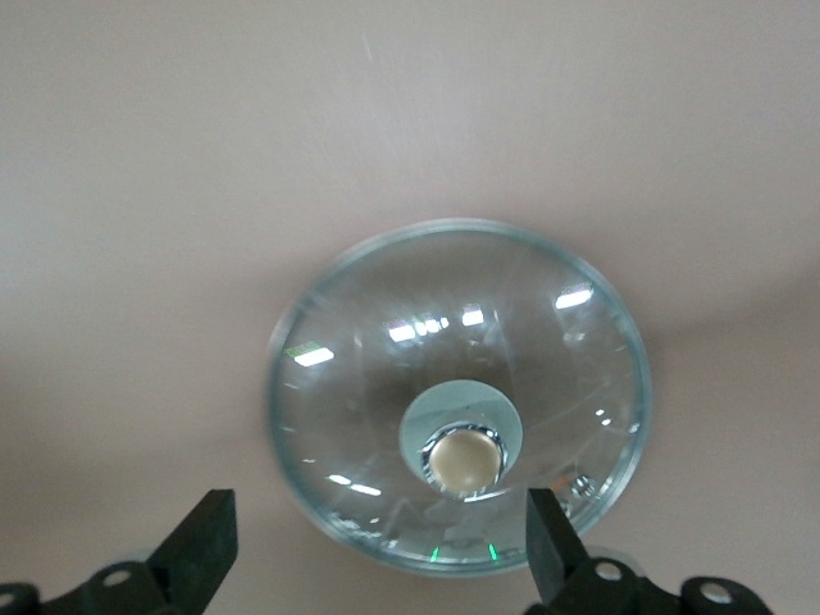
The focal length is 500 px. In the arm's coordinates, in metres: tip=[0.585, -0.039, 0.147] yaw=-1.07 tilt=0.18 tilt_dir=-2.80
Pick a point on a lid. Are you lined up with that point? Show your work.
Lid: at (385, 385)
Going straight down, the gripper lands at: (403, 351)
Gap right in the picture ≈ -0.012 m
Gap up in the picture ≈ -0.023 m
Picture right, in the arm's axes = (cos(yaw), sin(yaw)) = (cos(-1.07), sin(-1.07)) = (0.480, -0.877)
Picture up, in the arm's axes = (-sin(yaw), cos(yaw)) = (0.877, 0.480)
Move = gap right * picture right + gap up * picture up = -0.012 * (0.480, -0.877) + (-0.023) * (0.877, 0.480) = (-0.026, -0.001) m
Target = tip + move = (0.585, -0.039) + (-0.026, -0.001) = (0.559, -0.040) m
Length of the move = sqrt((-0.026)^2 + (-0.001)^2) = 0.026 m
Lined up (within 0.02 m)? 0.026 >= 0.02, so no
